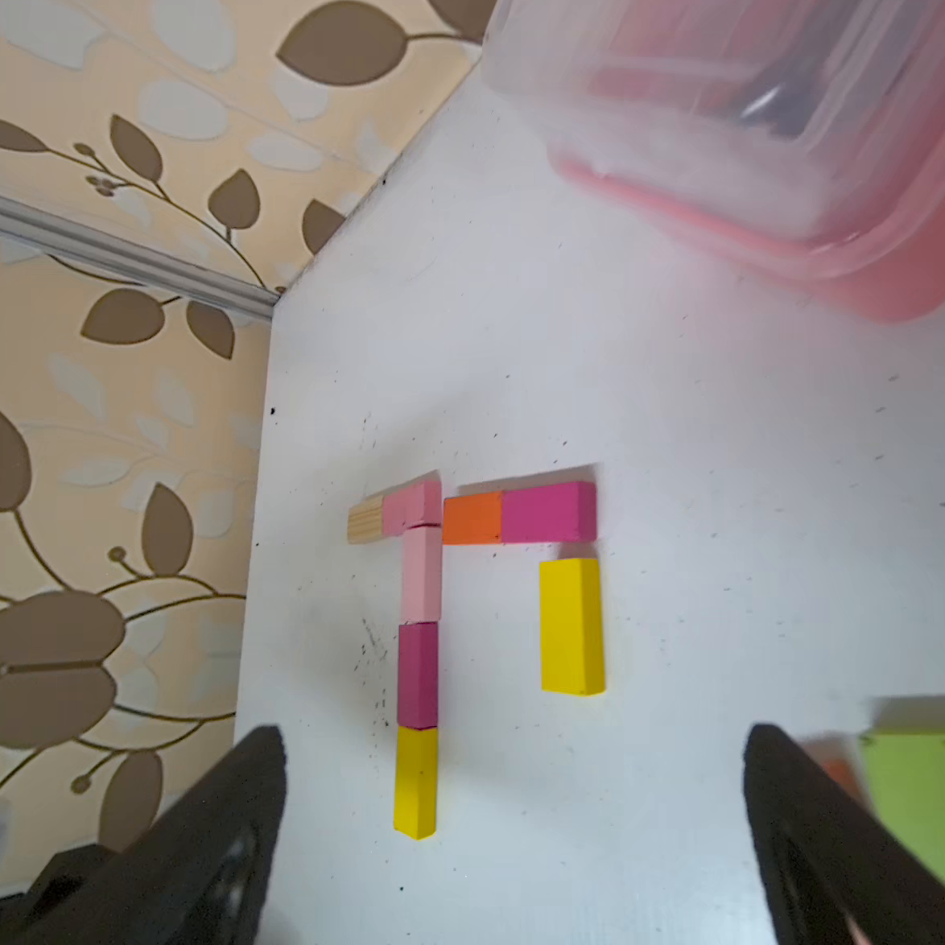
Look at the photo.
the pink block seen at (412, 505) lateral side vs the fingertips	Left.
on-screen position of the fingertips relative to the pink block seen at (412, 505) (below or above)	Below.
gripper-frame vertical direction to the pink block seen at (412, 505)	Down.
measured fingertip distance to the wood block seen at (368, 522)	36.6 centimeters.
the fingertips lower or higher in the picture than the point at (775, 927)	Higher.
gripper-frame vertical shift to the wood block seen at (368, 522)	15.7 centimeters down.
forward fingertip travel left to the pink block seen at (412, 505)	27.2 centimeters.
